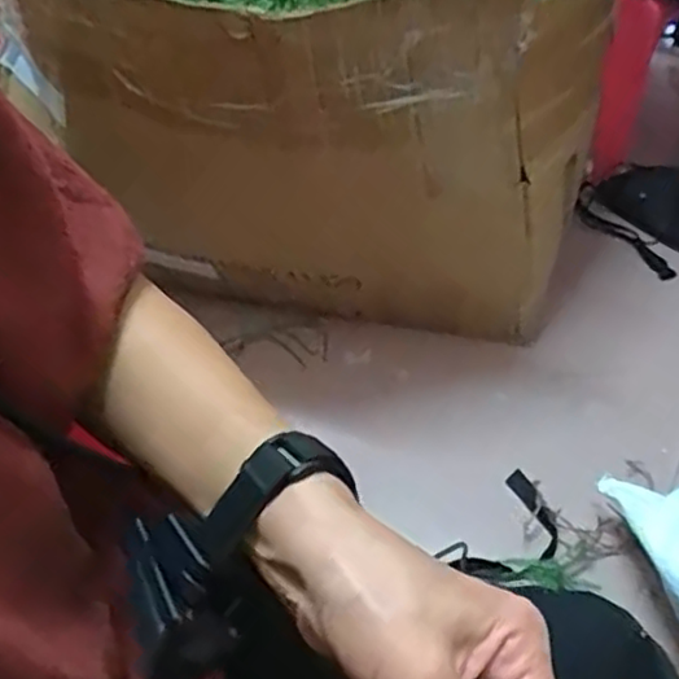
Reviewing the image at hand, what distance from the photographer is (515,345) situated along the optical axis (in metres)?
1.13

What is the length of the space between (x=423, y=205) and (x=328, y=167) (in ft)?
0.46

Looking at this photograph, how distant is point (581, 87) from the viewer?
2.910ft

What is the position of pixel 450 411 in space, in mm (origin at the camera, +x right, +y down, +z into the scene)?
(158, 102, 1080)

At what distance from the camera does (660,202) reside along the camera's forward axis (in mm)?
1283

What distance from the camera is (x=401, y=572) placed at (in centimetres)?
27.1

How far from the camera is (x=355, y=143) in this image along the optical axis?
0.86 meters

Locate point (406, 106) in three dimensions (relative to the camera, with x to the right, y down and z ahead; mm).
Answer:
(75, -254, 840)

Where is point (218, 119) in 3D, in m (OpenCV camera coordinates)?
(-0.127, -0.237, 0.865)

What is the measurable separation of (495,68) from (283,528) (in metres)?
0.68

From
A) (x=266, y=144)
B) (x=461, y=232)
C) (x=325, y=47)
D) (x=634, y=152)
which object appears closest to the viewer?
(x=325, y=47)

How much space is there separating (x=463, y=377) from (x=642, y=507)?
35.5cm

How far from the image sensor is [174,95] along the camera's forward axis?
86.9 cm

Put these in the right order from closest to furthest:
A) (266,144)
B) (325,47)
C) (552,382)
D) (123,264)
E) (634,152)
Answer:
1. (123,264)
2. (325,47)
3. (266,144)
4. (552,382)
5. (634,152)

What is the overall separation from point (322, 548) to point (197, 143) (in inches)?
27.14

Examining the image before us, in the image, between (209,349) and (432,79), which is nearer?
(209,349)

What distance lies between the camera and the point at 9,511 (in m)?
0.30

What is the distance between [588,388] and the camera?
106.5 cm

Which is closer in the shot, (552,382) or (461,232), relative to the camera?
(461,232)

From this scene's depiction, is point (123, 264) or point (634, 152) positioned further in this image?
point (634, 152)

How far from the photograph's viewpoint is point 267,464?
12.25 inches

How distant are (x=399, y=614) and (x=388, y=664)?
0.051 ft

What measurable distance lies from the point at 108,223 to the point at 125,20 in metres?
0.55
